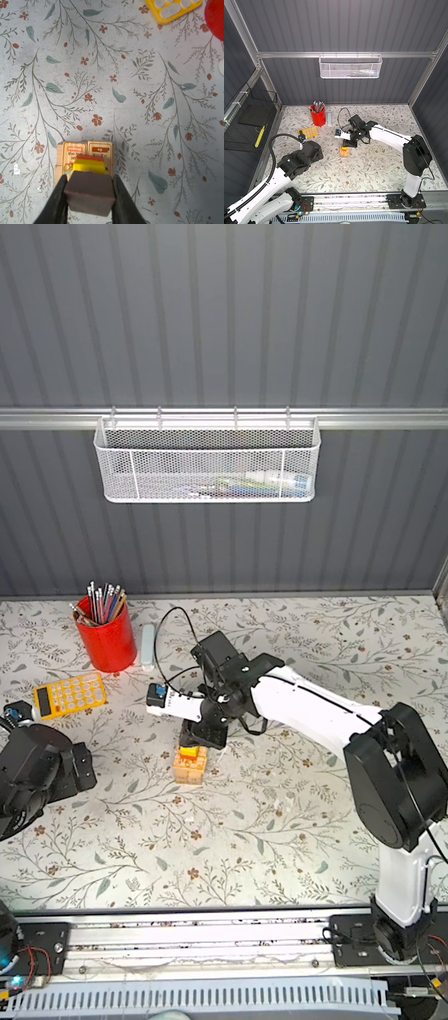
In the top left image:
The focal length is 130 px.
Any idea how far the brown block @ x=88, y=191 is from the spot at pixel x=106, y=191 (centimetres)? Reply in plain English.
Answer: 1.1 cm or so.
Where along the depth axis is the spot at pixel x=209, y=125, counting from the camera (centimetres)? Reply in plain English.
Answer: Estimated at 22.3 cm.
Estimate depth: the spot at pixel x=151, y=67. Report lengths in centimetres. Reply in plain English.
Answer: It's roughly 22.0 cm from the lens.
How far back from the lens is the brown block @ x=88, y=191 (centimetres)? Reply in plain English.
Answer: About 7.5 cm.
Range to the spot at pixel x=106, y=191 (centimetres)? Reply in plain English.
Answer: 7.8 cm.
